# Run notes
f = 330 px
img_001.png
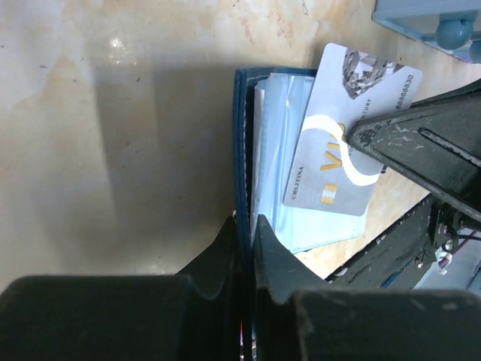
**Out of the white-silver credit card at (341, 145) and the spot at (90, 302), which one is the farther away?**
the white-silver credit card at (341, 145)

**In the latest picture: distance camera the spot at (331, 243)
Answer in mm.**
215 mm

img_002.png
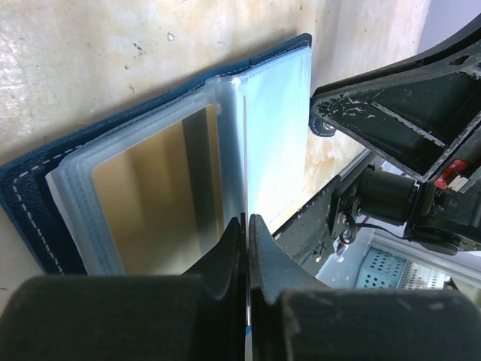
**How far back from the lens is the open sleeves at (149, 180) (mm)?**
114 mm

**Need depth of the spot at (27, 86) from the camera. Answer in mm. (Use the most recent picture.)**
78 mm

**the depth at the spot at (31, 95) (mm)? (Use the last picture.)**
79 mm

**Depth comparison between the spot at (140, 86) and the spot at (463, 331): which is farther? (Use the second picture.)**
the spot at (140, 86)

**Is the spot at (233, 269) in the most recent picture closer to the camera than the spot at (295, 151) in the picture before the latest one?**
yes

